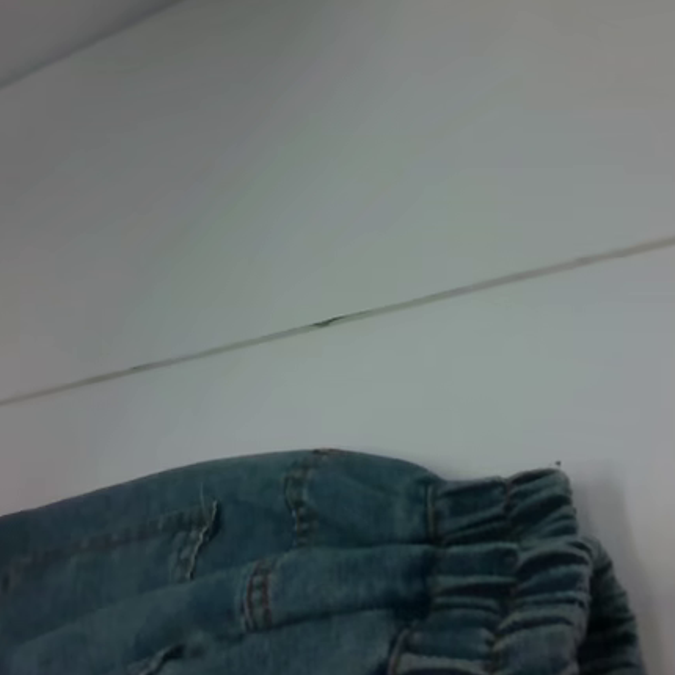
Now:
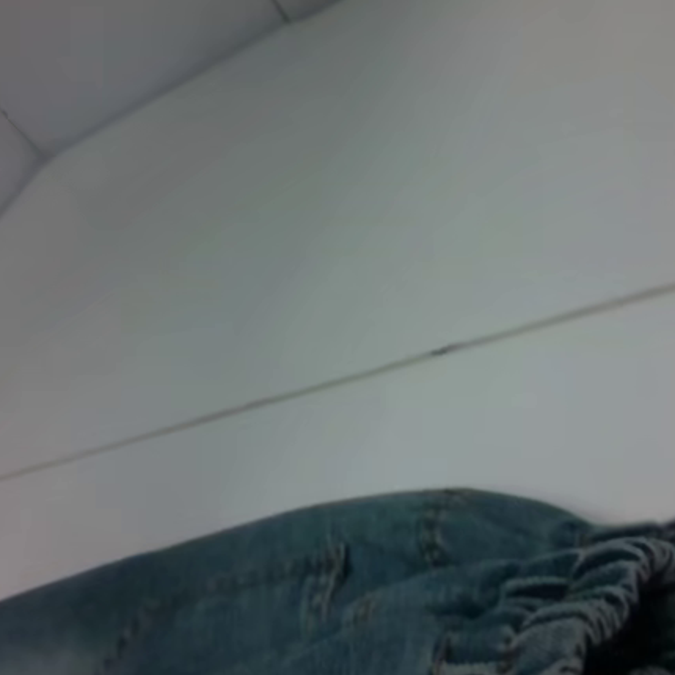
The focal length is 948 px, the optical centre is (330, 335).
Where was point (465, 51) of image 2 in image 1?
[376, 26]
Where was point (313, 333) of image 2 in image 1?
[206, 297]
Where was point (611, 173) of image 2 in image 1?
[500, 152]
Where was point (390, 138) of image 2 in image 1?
[297, 109]
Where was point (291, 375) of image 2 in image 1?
[181, 338]
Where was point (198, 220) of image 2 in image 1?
[103, 181]
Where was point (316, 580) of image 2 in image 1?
[186, 535]
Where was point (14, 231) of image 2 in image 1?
out of view
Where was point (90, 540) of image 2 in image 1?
out of view
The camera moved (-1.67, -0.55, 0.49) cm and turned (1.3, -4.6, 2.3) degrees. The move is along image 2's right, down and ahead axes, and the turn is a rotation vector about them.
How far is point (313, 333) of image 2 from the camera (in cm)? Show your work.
Same point in image 1: (206, 297)
Lens distortion: small
Corrected for the turn = (206, 297) rotated by (-1.3, 4.6, -2.3) degrees = (282, 322)
Parallax in x = 282 - 313 = -31 px
Pixels from centre = 282 - 330 = -48 px
Depth = (focal length * move right - pixels from centre * move ahead) / parallax = (948 * (-1.67) - (-48) * 0.49) / (-31) = (-1583.16 - (-23.52)) / (-31) = -1559.64 / (-31) = 50.3 cm
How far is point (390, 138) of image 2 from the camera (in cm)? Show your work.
Same point in image 1: (297, 109)
Lens distortion: small
Corrected for the turn = (297, 109) rotated by (-1.3, 4.6, -2.3) degrees = (365, 132)
Parallax in x = 365 - 390 = -25 px
Pixels from centre = 365 - 330 = 35 px
Depth = (focal length * move right - pixels from centre * move ahead) / parallax = (948 * (-1.67) - 35 * 0.49) / (-25) = (-1583.16 - 17.15) / (-25) = -1600.31 / (-25) = 64.0 cm
